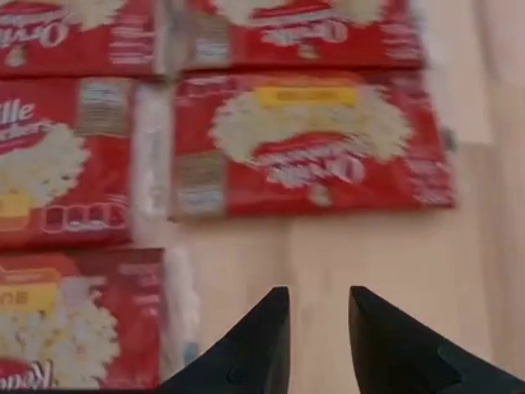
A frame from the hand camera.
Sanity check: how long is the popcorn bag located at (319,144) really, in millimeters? 159 millimeters
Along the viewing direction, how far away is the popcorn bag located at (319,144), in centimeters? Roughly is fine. 24 centimeters
